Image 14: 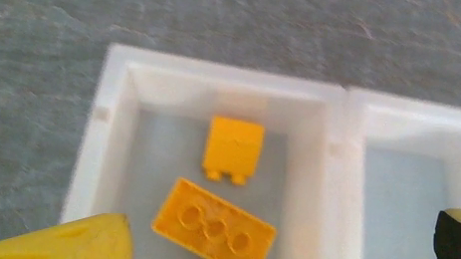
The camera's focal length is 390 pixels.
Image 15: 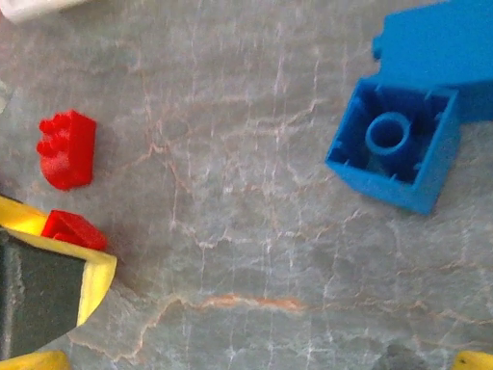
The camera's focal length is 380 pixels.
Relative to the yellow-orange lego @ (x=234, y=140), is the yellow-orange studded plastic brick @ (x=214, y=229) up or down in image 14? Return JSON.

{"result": "down"}

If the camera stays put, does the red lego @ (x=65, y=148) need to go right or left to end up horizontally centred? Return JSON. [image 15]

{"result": "right"}

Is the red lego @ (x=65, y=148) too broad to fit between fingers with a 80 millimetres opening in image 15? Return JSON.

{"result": false}

